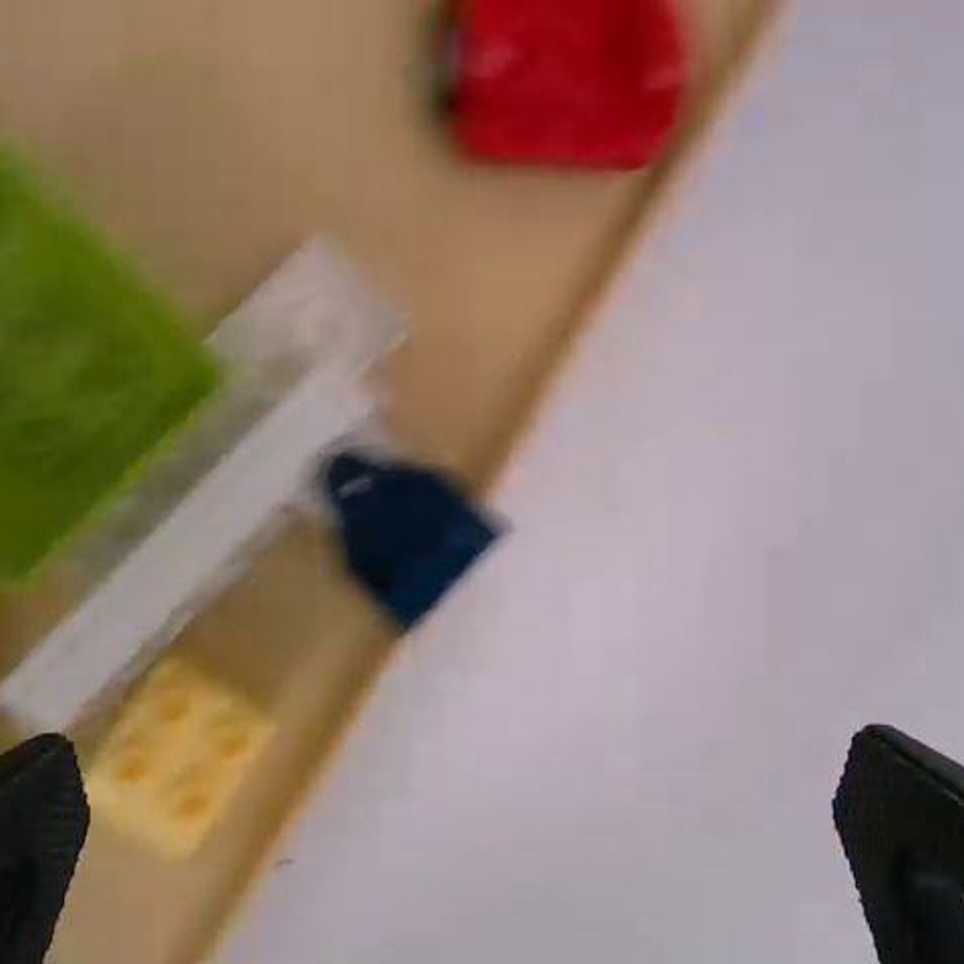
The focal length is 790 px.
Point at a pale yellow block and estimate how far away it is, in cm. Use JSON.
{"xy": [179, 756], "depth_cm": 18.6}
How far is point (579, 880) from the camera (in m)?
0.231
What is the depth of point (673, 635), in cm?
23.2
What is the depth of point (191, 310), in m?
0.200
